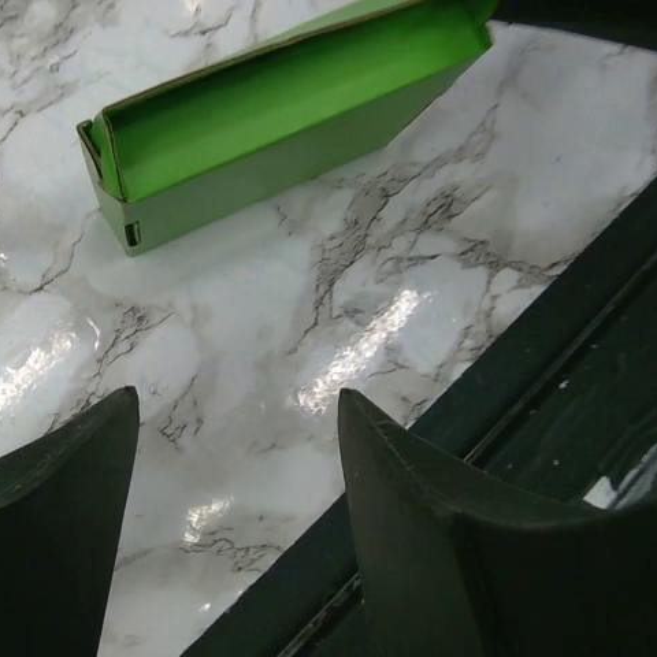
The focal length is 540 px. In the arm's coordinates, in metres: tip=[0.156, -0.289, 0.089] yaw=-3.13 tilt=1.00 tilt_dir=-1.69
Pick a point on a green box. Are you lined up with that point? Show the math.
Green box: pixel (205, 144)
Spot straight below the gripper: (207, 400)
Gap right in the image ~ -0.009 m
Gap up in the image ~ 0.071 m
Image right, in the arm's axes = (cos(yaw), sin(yaw)) = (cos(-3.13), sin(-3.13)) = (-1.000, -0.012)
Image up, in the arm's axes = (-sin(yaw), cos(yaw)) = (0.012, -1.000)
Move = gap right * image right + gap up * image up = -0.009 * (-1.000, -0.012) + 0.071 * (0.012, -1.000) = (0.010, -0.071) m
Target = tip + move = (0.156, -0.289) + (0.010, -0.071) = (0.166, -0.360) m
Length of the move = sqrt(0.010**2 + (-0.071)**2) = 0.072 m
Lined up (within 0.02 m)? 0.072 >= 0.02, so no
